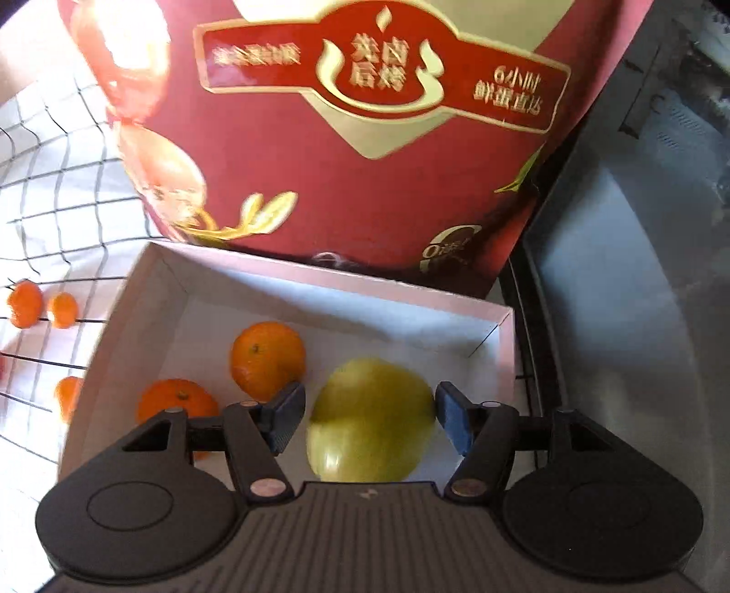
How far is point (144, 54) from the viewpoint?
76 millimetres

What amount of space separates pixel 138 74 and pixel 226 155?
0.05 m

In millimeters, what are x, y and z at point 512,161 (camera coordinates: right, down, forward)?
(48, -49, 100)

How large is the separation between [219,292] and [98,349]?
7.8 centimetres

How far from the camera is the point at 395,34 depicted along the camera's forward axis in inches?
2.75

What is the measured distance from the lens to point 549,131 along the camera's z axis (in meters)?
0.09

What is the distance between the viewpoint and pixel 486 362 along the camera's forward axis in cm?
15.9

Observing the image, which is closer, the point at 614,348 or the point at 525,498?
the point at 525,498

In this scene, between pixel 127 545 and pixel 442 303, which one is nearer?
pixel 127 545

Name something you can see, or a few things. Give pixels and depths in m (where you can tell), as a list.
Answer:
- checked cloth [59, 192]
- glossy red lid [365, 174]: 0.114 m
- pear [372, 434]: 0.104 m
- matt white paper box [151, 292]: 0.158 m

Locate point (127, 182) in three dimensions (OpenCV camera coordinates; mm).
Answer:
(-197, -101, 212)

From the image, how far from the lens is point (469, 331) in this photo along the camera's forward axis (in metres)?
0.16

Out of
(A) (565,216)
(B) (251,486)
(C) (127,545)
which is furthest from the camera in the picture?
(A) (565,216)

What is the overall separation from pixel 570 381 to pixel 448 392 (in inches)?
3.72

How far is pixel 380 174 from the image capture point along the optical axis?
113 mm

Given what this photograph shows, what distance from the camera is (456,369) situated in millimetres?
189

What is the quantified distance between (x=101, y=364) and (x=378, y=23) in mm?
180

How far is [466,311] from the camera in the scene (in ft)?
0.49
